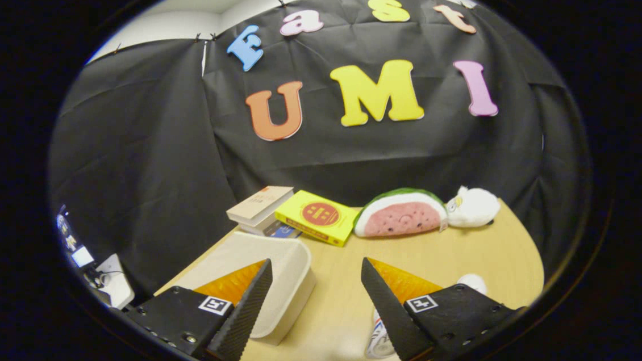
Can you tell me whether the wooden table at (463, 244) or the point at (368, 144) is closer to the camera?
The wooden table at (463, 244), by the look of it.

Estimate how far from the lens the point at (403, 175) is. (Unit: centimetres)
Close to 74.0 cm.

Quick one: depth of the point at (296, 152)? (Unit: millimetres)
Around 867 mm.

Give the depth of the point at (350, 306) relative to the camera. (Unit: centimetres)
I'd estimate 30.2 cm.

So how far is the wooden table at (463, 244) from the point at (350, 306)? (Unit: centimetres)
My estimate is 38.1 cm.

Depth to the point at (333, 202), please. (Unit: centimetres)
The depth is 66.3 cm.

